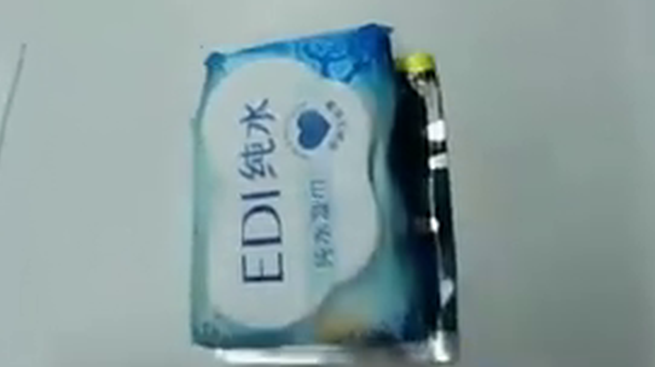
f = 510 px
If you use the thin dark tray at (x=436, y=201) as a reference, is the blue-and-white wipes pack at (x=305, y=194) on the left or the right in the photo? left
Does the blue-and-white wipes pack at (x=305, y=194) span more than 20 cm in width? Nope.
